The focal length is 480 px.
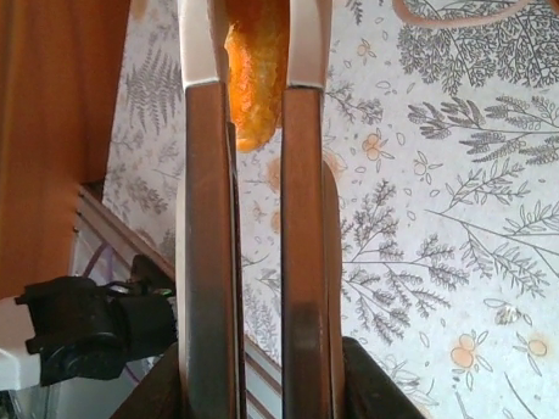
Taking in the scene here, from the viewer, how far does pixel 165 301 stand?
18.64 inches

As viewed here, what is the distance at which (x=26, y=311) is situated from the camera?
386mm

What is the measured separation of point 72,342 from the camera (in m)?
0.381

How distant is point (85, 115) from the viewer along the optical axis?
0.673 metres

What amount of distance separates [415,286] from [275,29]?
22.4cm

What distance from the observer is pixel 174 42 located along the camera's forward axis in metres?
0.507

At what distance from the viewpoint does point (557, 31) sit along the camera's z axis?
9.45 inches

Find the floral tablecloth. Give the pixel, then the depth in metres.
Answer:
(469, 224), 0.274 metres

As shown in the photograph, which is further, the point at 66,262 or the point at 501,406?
the point at 66,262

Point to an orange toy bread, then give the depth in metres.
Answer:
(255,109), 0.129 metres

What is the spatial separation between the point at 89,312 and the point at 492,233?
0.323 meters

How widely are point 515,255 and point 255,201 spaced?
0.216 metres

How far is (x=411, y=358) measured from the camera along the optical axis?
30.3cm

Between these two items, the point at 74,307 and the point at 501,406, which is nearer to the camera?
the point at 501,406

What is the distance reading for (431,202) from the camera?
0.955ft

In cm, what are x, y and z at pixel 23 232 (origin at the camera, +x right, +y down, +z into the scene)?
(-37.9, 3.3, 67.9)

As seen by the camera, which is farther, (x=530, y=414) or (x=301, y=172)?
(x=530, y=414)

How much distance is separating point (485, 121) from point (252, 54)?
0.191 m

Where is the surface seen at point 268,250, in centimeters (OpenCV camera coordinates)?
(-1.0, 3.4, 40.0)
